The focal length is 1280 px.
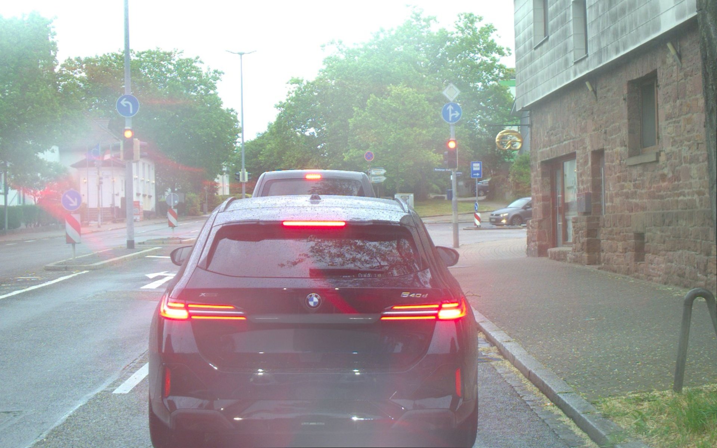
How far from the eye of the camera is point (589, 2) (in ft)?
74.7

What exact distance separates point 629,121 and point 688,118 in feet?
10.1

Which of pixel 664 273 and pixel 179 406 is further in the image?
pixel 664 273

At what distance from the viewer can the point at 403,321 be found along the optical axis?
6670 mm

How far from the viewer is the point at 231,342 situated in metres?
6.61

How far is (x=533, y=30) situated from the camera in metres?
27.7

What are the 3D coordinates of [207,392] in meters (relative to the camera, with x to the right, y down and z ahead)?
(-0.77, 0.89, 6.59)

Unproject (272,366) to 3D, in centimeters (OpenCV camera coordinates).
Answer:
(-44, 76, 672)

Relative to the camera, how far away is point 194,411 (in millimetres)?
6639

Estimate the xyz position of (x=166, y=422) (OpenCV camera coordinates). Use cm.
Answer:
(-98, 104, 659)

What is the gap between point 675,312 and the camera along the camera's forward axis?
1478cm

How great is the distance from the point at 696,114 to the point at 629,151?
3.52 metres

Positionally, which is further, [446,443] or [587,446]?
[587,446]

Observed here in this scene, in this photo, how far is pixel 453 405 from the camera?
6.64 meters

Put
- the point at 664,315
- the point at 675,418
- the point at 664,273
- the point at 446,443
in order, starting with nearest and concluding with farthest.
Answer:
the point at 446,443 < the point at 675,418 < the point at 664,315 < the point at 664,273

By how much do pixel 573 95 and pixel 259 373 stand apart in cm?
1916

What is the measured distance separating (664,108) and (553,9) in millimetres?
7147

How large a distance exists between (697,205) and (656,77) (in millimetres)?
2768

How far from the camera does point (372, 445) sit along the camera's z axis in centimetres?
659

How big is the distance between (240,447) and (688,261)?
1197cm

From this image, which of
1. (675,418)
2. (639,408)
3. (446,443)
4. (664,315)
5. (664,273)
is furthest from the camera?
(664,273)

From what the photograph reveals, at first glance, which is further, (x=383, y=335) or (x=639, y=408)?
(x=639, y=408)

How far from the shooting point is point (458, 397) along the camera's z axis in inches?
261
